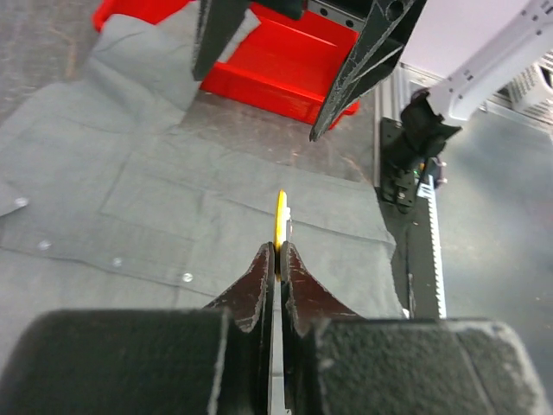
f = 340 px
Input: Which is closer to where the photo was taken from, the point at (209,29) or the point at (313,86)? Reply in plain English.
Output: Of the point at (209,29) and the point at (313,86), the one in front from the camera's view is the point at (209,29).
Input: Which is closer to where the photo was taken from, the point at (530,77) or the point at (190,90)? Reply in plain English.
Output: Of the point at (530,77) and the point at (190,90), the one in front from the camera's view is the point at (190,90).
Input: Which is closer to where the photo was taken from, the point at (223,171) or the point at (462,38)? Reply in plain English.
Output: Of the point at (223,171) and the point at (462,38), the one in front from the camera's view is the point at (223,171).
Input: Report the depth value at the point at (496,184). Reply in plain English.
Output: Along the camera's viewing axis, the point at (496,184) is 720 millimetres out.
